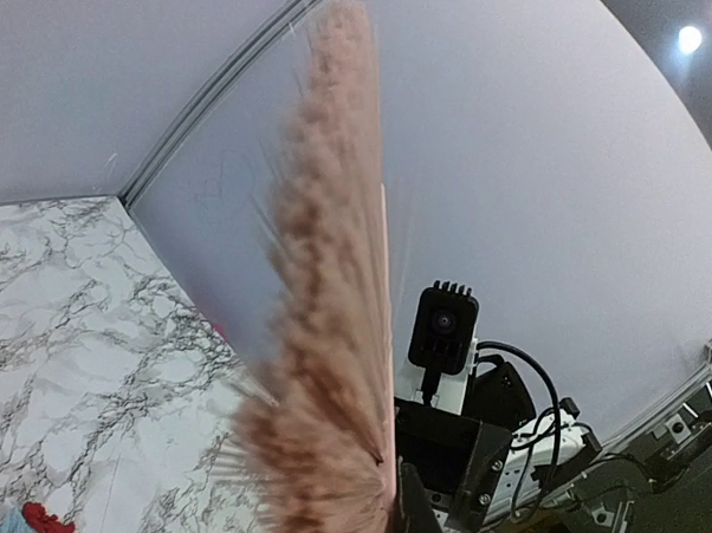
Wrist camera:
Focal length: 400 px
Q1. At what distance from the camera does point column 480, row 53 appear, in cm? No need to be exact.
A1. Depth: 59 cm.

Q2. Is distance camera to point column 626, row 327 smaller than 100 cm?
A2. yes

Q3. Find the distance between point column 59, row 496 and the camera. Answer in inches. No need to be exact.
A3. Looks like 11 in.

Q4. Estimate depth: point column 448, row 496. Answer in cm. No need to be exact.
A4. It's roughly 21 cm from the lens.

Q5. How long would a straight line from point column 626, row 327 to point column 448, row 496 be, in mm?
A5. roughly 583 mm

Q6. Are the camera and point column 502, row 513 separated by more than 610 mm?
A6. no

